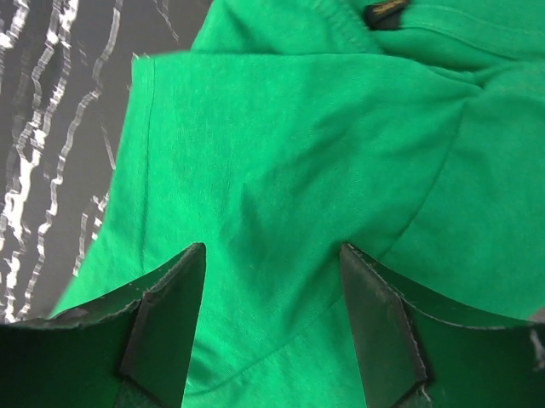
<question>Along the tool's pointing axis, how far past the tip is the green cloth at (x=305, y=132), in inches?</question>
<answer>1.5</answer>
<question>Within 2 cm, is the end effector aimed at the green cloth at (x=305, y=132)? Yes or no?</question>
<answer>No</answer>
